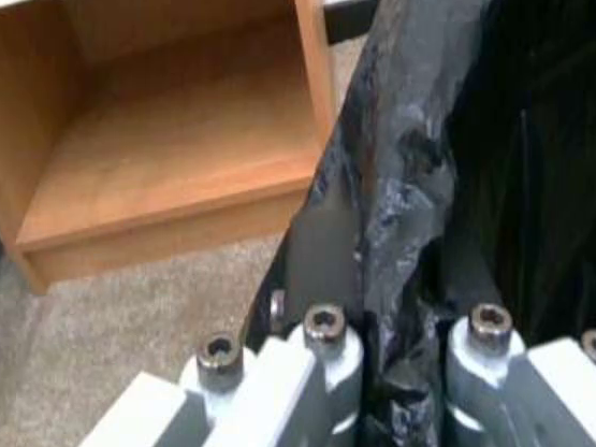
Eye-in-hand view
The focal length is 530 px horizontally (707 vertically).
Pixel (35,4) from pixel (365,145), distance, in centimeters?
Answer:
As the crow flies, pixel (35,4) to pixel (365,145) is 72.6 cm.
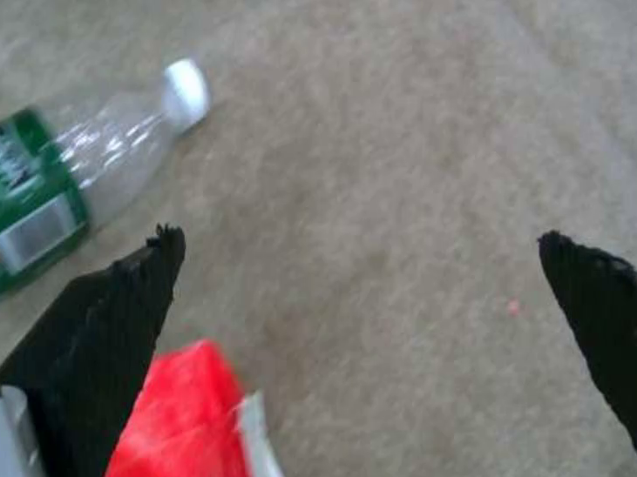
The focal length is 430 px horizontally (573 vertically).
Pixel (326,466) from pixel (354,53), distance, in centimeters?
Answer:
As the crow flies, pixel (326,466) to pixel (354,53) is 25.7 cm.
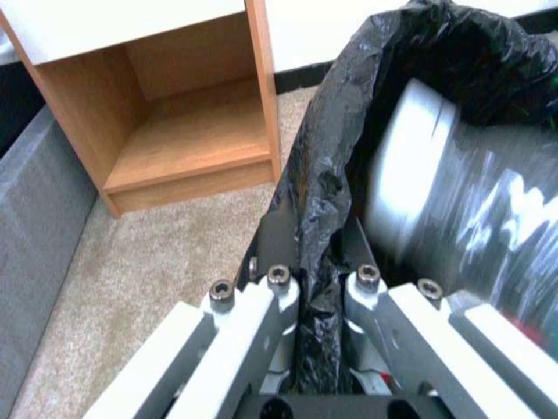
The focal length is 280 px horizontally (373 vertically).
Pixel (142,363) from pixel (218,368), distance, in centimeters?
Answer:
As the crow flies, pixel (142,363) to pixel (218,368) is 1.9 cm.
